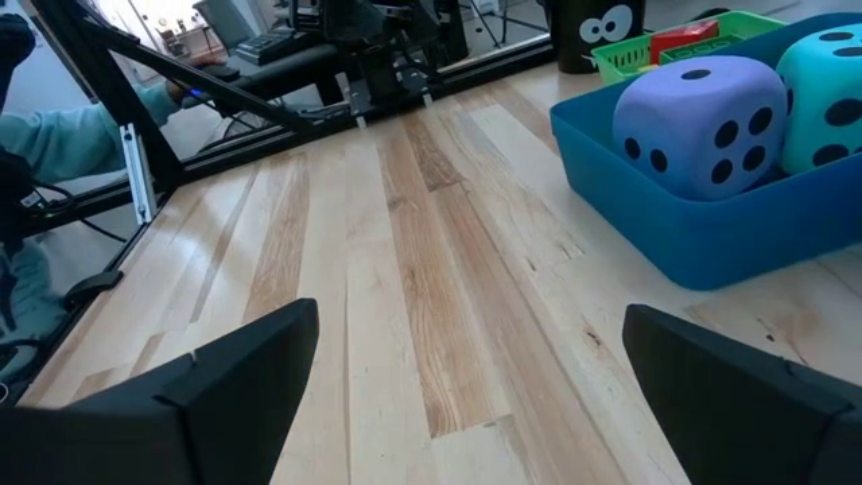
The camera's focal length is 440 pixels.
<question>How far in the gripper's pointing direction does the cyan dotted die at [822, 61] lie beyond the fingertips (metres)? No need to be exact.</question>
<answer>0.19</answer>
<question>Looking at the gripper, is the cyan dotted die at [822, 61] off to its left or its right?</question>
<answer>right</answer>
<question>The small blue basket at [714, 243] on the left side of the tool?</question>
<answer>no</answer>
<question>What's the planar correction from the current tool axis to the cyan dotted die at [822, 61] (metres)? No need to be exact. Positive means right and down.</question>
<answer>[0.22, -0.07]</answer>
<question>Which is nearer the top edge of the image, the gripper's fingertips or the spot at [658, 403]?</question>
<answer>the gripper's fingertips</answer>
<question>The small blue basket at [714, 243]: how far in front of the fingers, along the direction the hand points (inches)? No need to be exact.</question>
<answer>5</answer>
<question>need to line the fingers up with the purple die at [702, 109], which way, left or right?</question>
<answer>right</answer>
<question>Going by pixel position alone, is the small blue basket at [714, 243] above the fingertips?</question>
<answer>yes</answer>
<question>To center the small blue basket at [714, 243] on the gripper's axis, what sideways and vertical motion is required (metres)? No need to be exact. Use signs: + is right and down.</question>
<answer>[0.14, 0.02]</answer>
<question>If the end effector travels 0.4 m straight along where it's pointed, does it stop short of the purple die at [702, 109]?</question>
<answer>no</answer>
